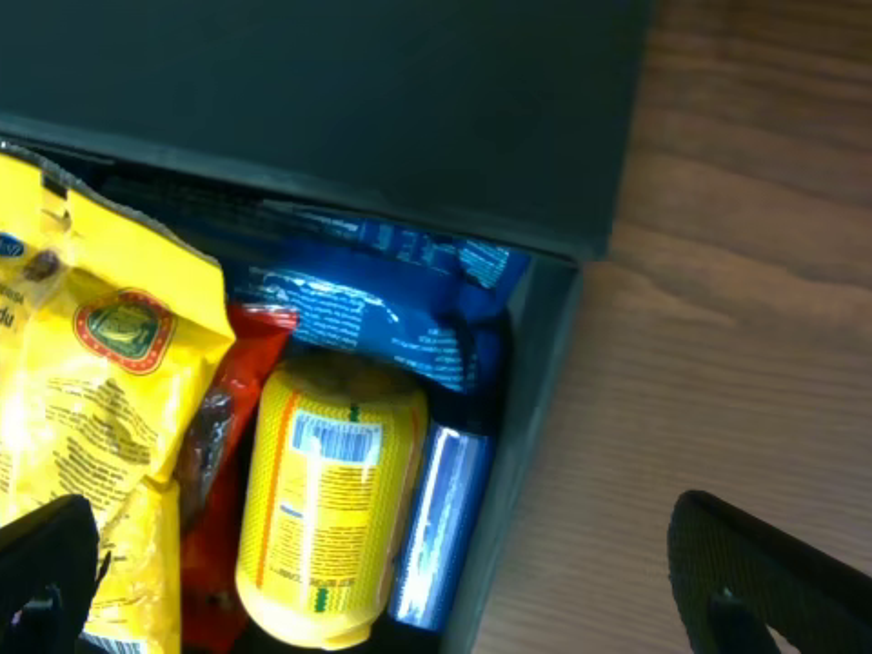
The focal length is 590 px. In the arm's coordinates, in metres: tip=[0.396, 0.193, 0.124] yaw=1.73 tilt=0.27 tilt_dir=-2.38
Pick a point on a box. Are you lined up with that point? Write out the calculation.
Box: pixel (429, 115)
Where the gripper would land: (424, 370)
Offset right in the image: about 0.004 m
Offset up in the image: about 0.073 m
Image right, in the arm's axes = (cos(yaw), sin(yaw)) = (cos(1.73), sin(1.73)) = (-0.159, 0.987)
Image up, in the arm's axes = (-sin(yaw), cos(yaw)) = (-0.987, -0.159)
Move = offset right * image right + offset up * image up = 0.004 * (-0.159, 0.987) + 0.073 * (-0.987, -0.159) = (-0.073, -0.008) m
New position = tip + move = (0.396, 0.193) + (-0.073, -0.008) = (0.323, 0.185) m
Length of the move = sqrt((-0.073)^2 + (-0.008)^2) = 0.073 m
Lined up (within 0.02 m)? 0.073 >= 0.02, so no
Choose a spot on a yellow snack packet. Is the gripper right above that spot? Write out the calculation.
Yellow snack packet: pixel (91, 336)
Where the gripper would land: (424, 370)
Offset right in the image: about -0.089 m
Offset up in the image: about 0.016 m
Image right, in the arm's axes = (cos(yaw), sin(yaw)) = (cos(1.73), sin(1.73)) = (-0.159, 0.987)
Image up, in the arm's axes = (-sin(yaw), cos(yaw)) = (-0.987, -0.159)
Move = offset right * image right + offset up * image up = -0.089 * (-0.159, 0.987) + 0.016 * (-0.987, -0.159) = (-0.002, -0.090) m
New position = tip + move = (0.396, 0.193) + (-0.002, -0.090) = (0.394, 0.103) m
Length of the move = sqrt((-0.002)^2 + (-0.090)^2) = 0.090 m
Lined up (within 0.02 m)? 0.090 >= 0.02, so no
